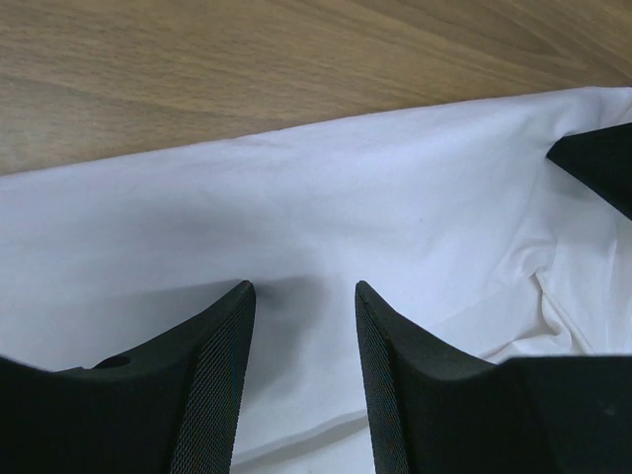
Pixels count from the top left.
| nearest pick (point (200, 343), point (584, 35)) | Point (200, 343). |
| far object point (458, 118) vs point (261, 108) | Point (458, 118). |
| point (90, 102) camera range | 120mm. |
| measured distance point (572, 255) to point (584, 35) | 136mm. |
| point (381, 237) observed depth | 176mm. |
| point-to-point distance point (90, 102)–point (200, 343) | 87mm. |
